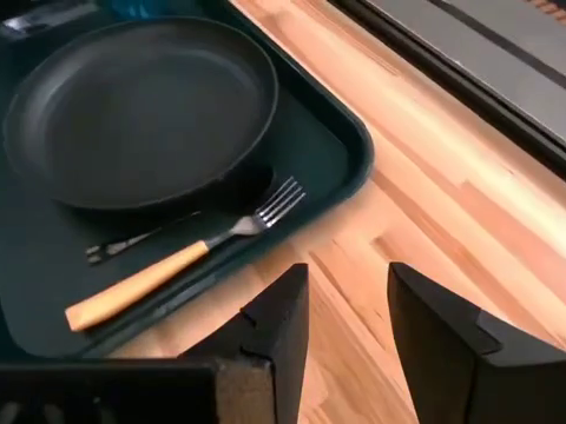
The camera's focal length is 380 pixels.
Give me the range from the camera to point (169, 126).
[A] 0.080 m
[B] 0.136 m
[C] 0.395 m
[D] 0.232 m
[C] 0.395 m

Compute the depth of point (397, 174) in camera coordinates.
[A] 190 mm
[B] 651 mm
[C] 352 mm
[C] 352 mm

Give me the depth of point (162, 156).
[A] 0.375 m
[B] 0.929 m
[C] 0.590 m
[A] 0.375 m

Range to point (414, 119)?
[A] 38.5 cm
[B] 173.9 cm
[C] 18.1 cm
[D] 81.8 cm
[A] 38.5 cm

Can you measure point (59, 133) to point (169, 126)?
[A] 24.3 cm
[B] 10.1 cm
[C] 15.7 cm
[B] 10.1 cm

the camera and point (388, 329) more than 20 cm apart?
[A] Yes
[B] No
[A] Yes

